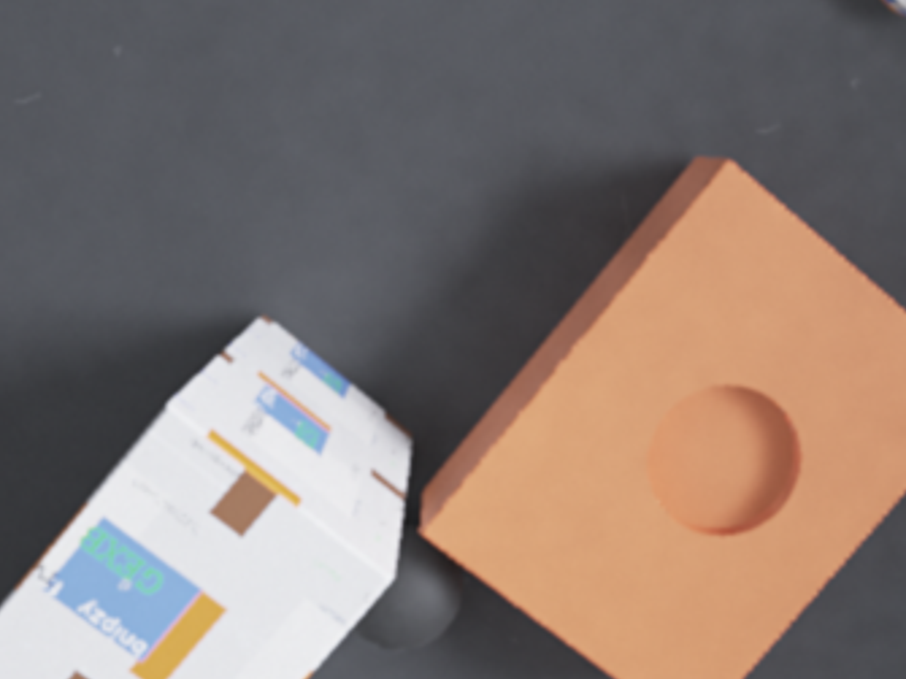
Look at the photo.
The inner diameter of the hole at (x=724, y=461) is 4.6 centimetres.
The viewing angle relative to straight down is 9°.
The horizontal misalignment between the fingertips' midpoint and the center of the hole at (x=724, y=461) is 5.9 centimetres.
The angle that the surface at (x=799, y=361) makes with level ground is 0°.
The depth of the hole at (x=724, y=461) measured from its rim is 0.8 centimetres.
